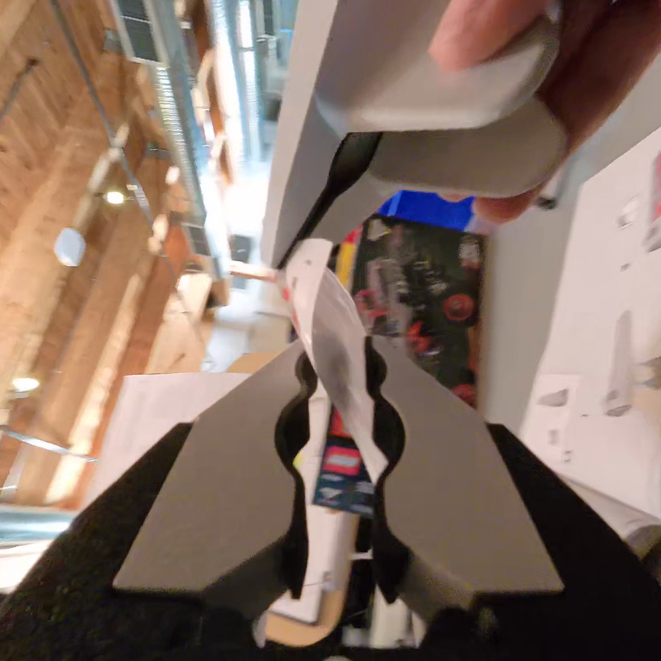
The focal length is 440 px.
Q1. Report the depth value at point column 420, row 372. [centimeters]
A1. It's 11 centimeters away.

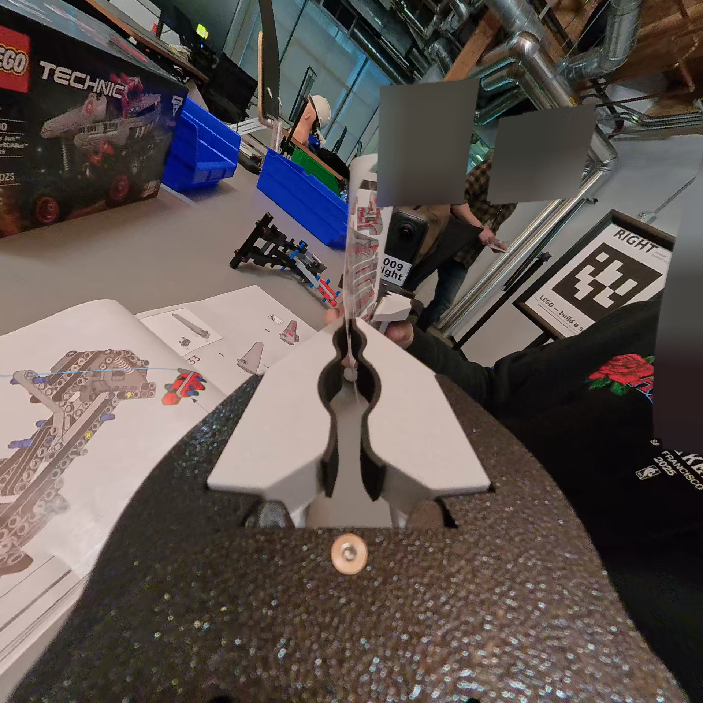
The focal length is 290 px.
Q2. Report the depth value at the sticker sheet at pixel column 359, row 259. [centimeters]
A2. It's 14 centimeters away.

